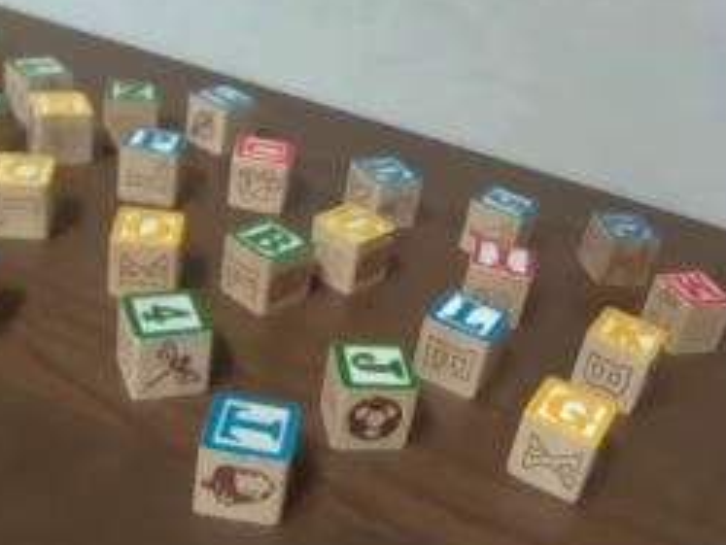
Width-wise, the yellow-faced cube near (564, 424) comes in at 1 inch.
The camera is separated from the blue-edged cube near (255, 424) by 13 inches.
The yellow-faced cube near (564, 424) is at a depth of 14 inches.
